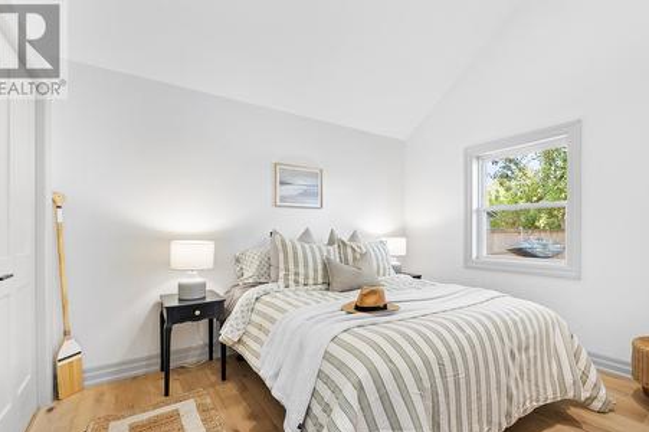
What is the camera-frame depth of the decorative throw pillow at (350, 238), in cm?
330.3
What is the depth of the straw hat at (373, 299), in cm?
174.5
